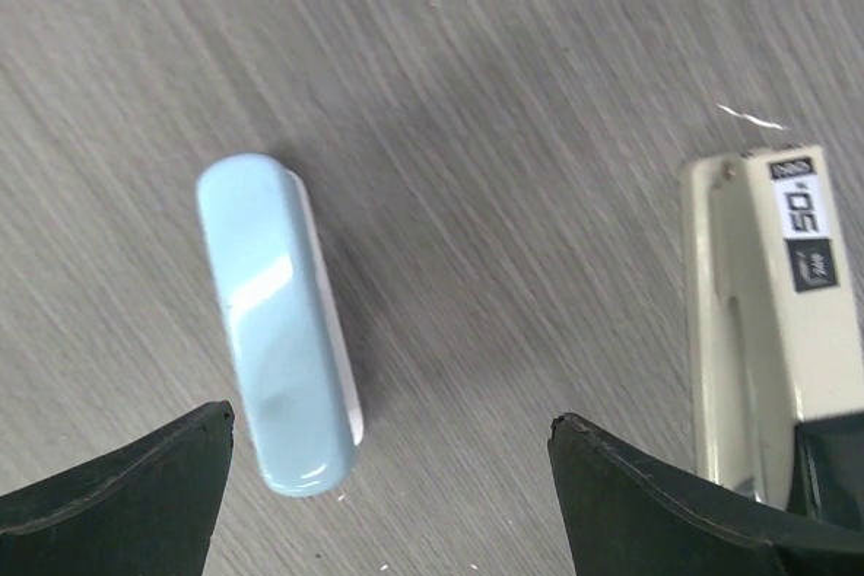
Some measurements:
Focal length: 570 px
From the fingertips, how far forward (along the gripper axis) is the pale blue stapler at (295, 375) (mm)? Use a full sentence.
Counting only the direction the gripper points, the pale blue stapler is ahead of the jaw tips by 19 millimetres.
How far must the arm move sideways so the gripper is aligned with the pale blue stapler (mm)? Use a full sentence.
Compared with the fingertips, the pale blue stapler sits off to the side by 27 millimetres to the left.
